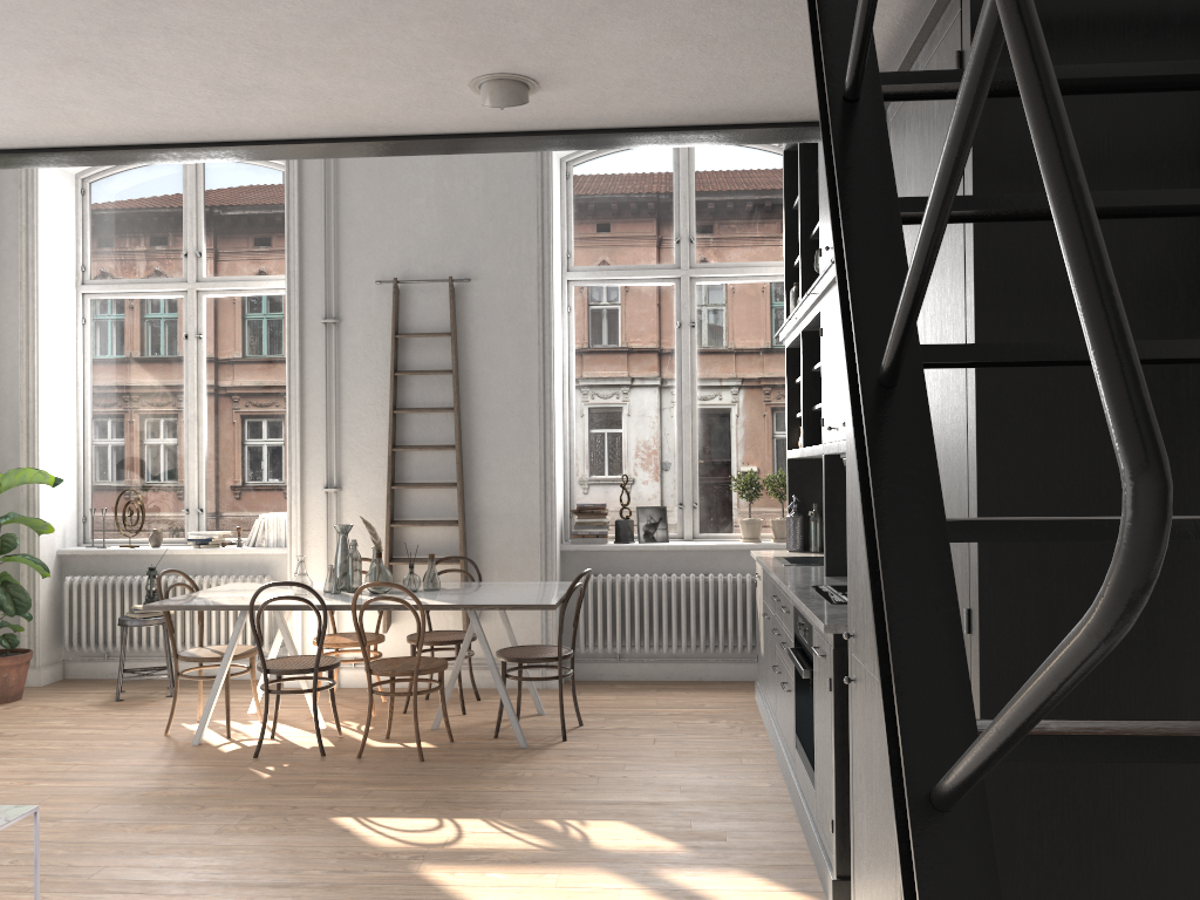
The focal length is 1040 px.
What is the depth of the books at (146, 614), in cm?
701.4
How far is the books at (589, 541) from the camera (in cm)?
735.2
